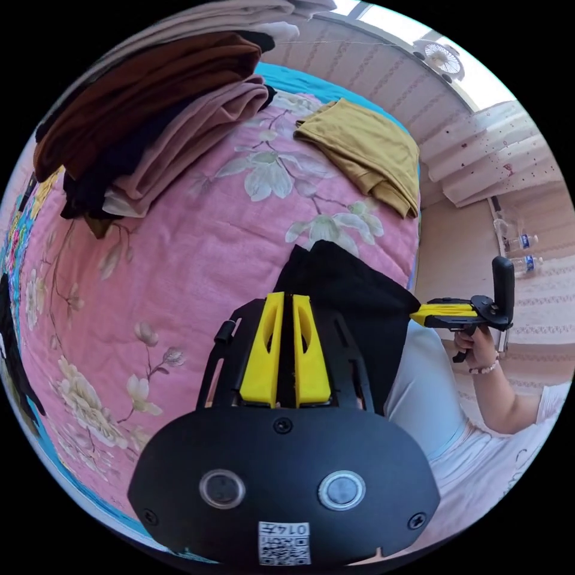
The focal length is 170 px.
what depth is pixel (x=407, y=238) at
Seen from the camera, pixel (x=407, y=238) lies at a depth of 24.2 centimetres.
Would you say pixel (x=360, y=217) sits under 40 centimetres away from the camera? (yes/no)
yes
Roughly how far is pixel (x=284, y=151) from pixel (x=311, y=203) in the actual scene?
The vector from pixel (x=284, y=151) to pixel (x=311, y=203) has a length of 10.1 centimetres.
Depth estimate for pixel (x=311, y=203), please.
The camera's distance to pixel (x=311, y=203) comes out to 20.4 centimetres.
